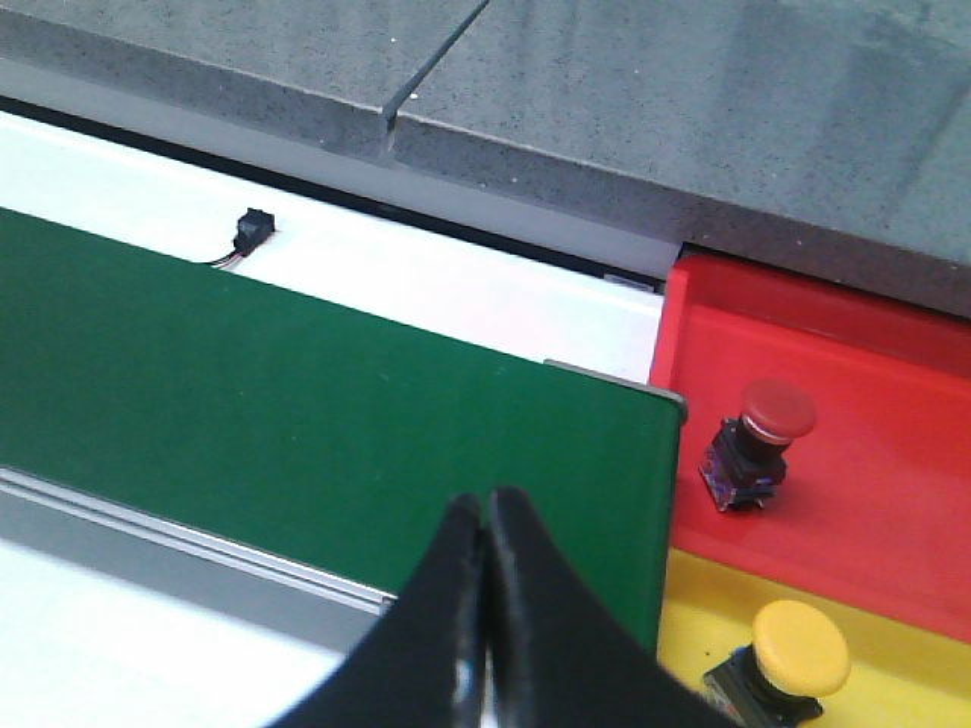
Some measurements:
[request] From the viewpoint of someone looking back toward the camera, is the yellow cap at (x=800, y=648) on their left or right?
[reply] left
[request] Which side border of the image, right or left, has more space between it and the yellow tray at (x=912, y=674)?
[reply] left
